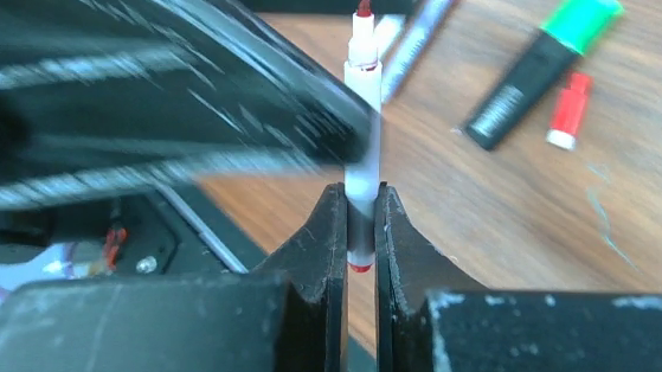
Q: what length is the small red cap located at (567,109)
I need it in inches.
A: 1.7 in
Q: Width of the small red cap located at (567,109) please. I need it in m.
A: 0.015 m
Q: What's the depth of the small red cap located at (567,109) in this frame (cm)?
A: 25.1 cm
